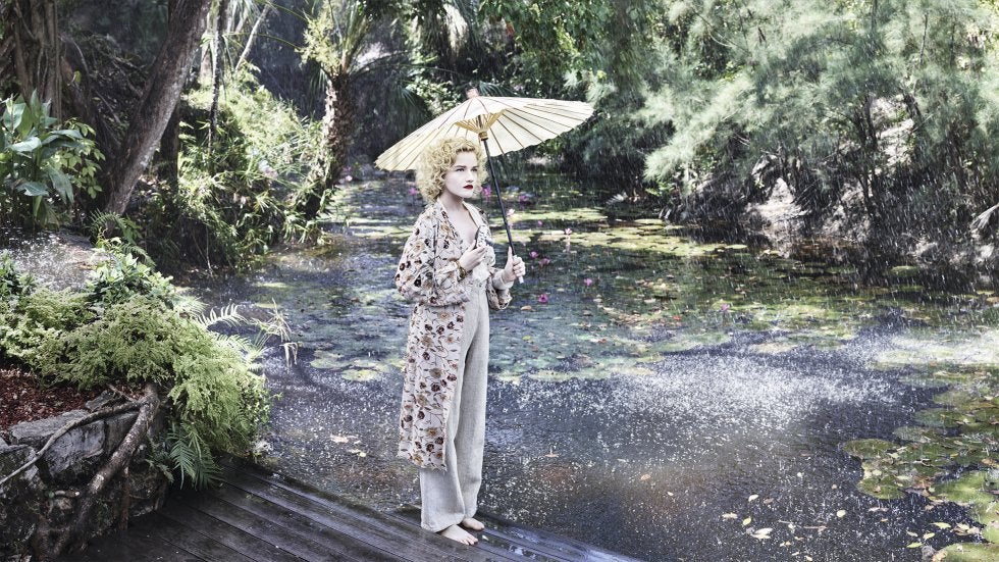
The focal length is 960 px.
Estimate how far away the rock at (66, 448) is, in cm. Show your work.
Endpoints: (0, 455), (116, 444)
Actual size ≈ 43.2 cm
Apparent size = √((116 - 0)² + (455 - 444)²) = 117 px
Depth = focal length × actual size / apparent size = 960 × 43.2 / 117 = 354.5 cm
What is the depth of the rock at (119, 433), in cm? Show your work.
Endpoints: (138, 411), (109, 455)
Actual size ≈ 20.2 cm
Apparent size = √((138 - 109)² + (455 - 411)²) = 53 px
Depth = focal length × actual size / apparent size = 960 × 20.2 / 53 = 365.9 cm
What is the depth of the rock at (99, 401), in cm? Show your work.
Endpoints: (88, 410), (114, 392)
Actual size ≈ 12.5 cm
Apparent size = √((114 - 88)² + (410 - 392)²) = 32 px
Depth = focal length × actual size / apparent size = 960 × 12.5 / 32 = 375.0 cm
